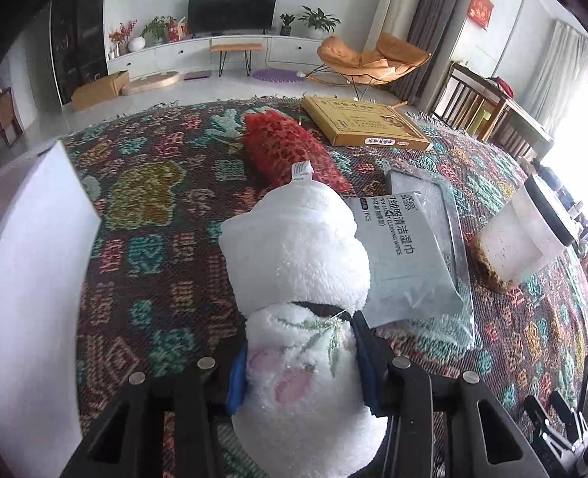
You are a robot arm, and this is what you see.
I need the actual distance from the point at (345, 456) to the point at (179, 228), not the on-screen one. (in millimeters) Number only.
201
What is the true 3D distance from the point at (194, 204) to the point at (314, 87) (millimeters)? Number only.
2066
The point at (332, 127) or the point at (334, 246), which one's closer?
point at (334, 246)
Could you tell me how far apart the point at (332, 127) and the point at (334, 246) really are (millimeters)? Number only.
244
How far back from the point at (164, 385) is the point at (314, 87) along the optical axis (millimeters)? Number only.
1740
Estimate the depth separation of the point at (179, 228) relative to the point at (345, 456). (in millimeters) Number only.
130
